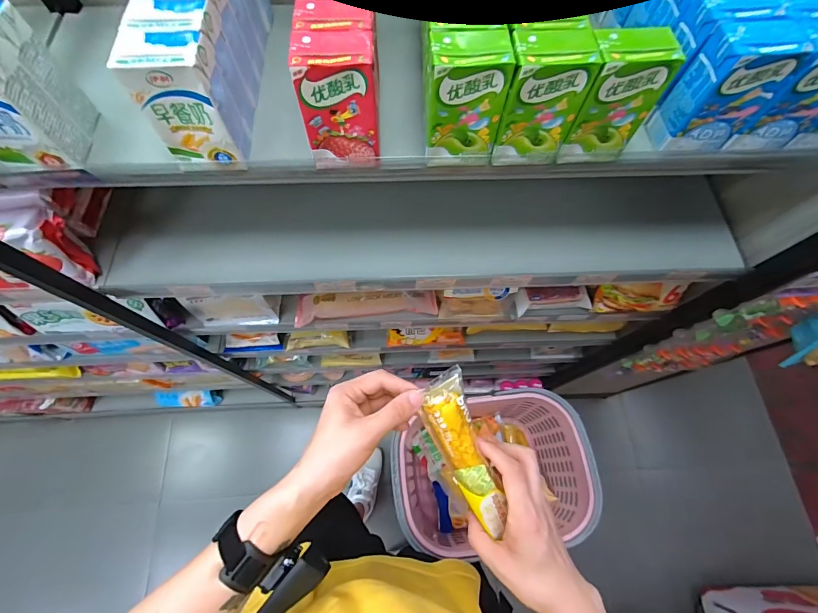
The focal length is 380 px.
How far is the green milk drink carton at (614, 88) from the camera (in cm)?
34.5
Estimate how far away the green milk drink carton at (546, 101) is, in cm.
34.3
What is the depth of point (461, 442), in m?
0.38
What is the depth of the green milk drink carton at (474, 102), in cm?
34.4
